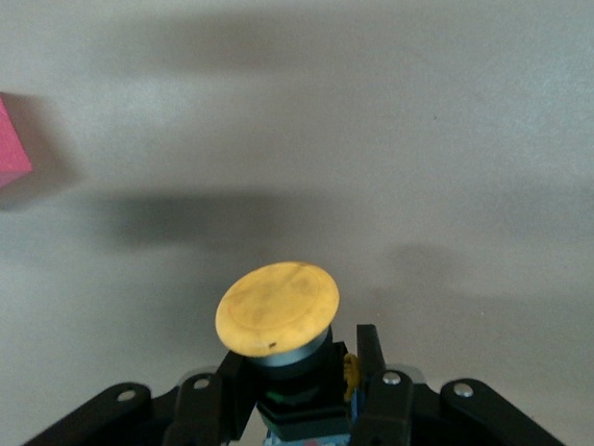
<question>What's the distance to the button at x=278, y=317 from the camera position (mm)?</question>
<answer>121 mm.</answer>
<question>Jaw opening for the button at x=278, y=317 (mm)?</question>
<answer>39 mm.</answer>
